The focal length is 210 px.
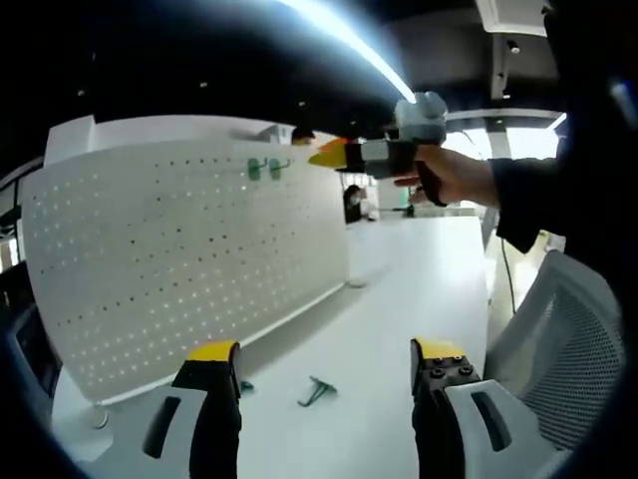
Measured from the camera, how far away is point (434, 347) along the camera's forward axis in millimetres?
87

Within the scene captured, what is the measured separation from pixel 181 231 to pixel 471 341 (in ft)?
1.59

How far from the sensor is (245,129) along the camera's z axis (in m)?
2.78

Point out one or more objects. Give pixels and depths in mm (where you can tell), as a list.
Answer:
- white table (399, 299): 455 mm
- grey mesh chair (568, 329)
- white pegboard (179, 249): 265 mm
- loose green hook (316, 391): 230 mm

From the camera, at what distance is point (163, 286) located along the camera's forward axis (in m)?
0.24

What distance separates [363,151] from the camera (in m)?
0.24

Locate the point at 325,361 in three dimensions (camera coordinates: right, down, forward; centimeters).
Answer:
(0.5, 18.3, 29.3)

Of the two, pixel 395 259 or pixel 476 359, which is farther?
pixel 395 259

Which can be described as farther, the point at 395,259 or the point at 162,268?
the point at 395,259

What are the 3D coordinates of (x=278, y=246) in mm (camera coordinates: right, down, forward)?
(-86, 6, 413)

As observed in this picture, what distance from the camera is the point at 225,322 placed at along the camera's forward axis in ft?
1.06

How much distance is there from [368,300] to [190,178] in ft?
1.45

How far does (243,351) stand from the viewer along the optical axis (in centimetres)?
32.8

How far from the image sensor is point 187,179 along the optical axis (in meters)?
0.27

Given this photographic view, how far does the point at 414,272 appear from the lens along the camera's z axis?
1.959 ft

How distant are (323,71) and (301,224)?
116.15 inches

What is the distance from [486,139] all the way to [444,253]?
519.4 cm

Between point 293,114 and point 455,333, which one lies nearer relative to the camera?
point 455,333
